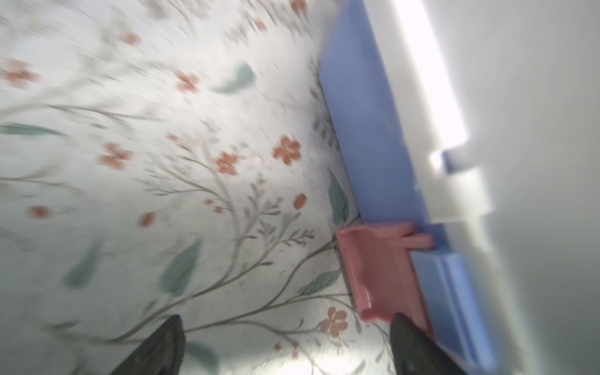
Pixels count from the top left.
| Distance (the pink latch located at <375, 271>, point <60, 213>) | 6.3 inches |
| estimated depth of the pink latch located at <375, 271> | 4.7 inches |
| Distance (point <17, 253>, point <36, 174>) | 1.4 inches |
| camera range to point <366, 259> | 5.0 inches |
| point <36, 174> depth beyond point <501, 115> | 1.9 inches |
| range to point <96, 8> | 5.1 inches |
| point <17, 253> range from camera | 4.1 inches |
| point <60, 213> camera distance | 4.4 inches |
